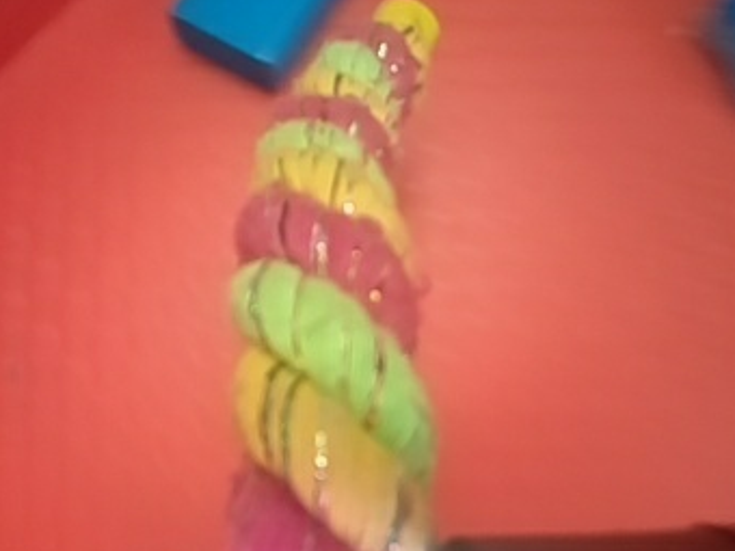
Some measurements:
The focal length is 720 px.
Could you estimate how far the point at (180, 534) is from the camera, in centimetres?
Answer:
about 15.8 centimetres
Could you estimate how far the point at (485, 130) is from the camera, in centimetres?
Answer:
about 17.5 centimetres
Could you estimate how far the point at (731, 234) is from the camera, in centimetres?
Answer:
about 17.4 centimetres
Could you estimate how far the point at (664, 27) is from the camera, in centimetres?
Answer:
about 18.0 centimetres
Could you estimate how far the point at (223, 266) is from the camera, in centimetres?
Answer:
about 16.8 centimetres
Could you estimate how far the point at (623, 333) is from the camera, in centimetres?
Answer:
about 16.9 centimetres
